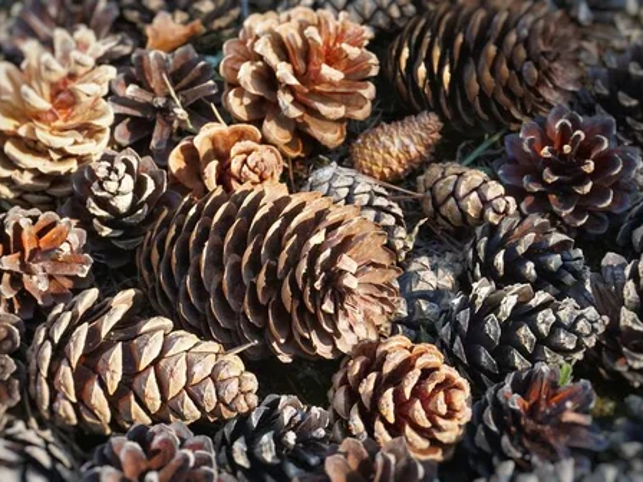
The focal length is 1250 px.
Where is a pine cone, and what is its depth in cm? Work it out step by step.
Pixel: (271, 271)
Edges: (139, 254), (395, 291)
Apparent size = √((395 - 139)² + (291 - 254)²) = 259 px
True size ≈ 9.1 cm
Depth = focal length × true size / apparent size = 1250 × 9.1 / 259 = 43.9 cm
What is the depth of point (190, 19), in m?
0.54
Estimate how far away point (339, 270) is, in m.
0.43
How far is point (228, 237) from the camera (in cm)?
44.3
